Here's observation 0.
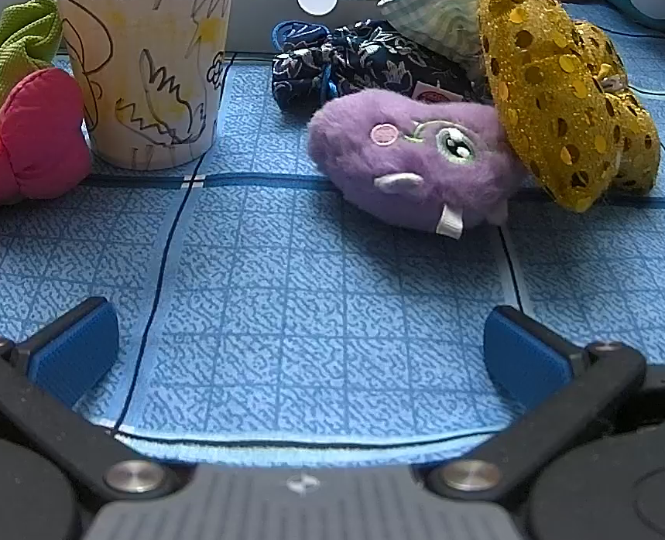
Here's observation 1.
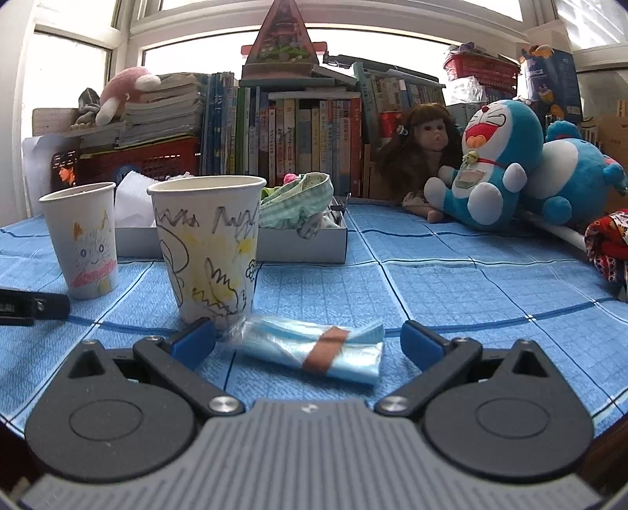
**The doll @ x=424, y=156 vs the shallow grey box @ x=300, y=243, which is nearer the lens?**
The shallow grey box

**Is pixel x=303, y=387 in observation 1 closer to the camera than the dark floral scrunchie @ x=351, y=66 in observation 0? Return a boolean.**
True

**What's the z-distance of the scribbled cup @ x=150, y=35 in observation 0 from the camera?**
6.8 inches

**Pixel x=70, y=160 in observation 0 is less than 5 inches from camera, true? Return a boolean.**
False

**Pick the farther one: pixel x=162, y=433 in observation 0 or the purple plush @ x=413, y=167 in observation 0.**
The purple plush @ x=413, y=167 in observation 0

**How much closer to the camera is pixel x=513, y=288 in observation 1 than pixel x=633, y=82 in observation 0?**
3.1 inches

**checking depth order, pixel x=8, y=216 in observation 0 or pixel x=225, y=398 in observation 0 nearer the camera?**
Pixel x=225, y=398 in observation 0

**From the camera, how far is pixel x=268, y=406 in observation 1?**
2.2 inches

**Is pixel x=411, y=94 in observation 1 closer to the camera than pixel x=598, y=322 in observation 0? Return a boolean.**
False

